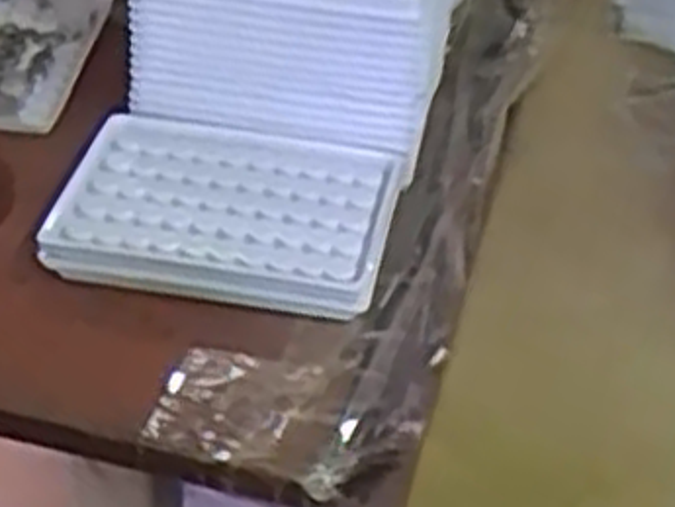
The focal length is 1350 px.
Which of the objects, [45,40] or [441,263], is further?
[45,40]

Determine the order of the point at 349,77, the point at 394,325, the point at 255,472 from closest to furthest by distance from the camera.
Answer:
the point at 255,472 < the point at 394,325 < the point at 349,77

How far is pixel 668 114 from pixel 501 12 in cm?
13.5

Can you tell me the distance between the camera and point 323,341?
503 mm

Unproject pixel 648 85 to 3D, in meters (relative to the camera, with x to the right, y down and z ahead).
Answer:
(0.128, -0.069, 0.561)

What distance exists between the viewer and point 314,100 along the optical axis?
56.0cm

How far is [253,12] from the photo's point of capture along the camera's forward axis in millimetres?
559

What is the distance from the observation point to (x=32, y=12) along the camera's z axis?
677mm

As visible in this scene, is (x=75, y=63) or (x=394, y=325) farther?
(x=75, y=63)

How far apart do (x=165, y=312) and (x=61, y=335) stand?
41mm

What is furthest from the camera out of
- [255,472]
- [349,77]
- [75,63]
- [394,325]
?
[75,63]

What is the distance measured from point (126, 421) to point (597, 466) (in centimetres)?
16.7

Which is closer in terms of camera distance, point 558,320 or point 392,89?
point 558,320

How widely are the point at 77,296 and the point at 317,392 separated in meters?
0.107

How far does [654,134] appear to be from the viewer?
1.759ft

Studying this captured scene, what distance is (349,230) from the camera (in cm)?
52.8

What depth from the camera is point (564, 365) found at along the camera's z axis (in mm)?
449

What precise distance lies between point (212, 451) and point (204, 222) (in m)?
0.106

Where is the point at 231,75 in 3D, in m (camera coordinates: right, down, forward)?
(-0.044, -0.075, 0.564)

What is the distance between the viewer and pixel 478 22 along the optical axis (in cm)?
65.6

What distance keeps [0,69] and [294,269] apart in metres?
0.213

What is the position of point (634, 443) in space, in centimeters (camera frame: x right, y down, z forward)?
(9.1, 5.8, 42.3)

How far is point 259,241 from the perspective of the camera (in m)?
0.524
